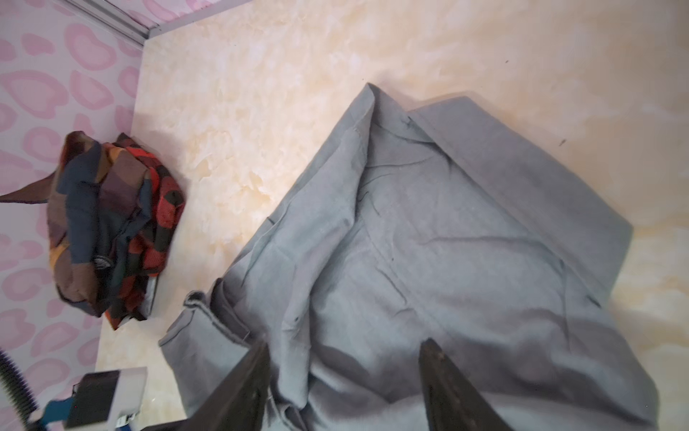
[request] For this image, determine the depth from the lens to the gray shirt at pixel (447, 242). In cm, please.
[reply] Approx. 19.0cm
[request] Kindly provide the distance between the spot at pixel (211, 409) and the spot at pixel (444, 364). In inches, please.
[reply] Approx. 2.7in
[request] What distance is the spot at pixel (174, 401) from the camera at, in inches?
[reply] Approx. 13.9in
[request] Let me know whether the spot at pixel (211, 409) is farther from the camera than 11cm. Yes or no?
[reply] No
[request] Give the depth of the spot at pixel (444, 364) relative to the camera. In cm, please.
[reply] Approx. 7.7cm
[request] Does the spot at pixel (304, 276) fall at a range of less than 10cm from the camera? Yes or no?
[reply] No
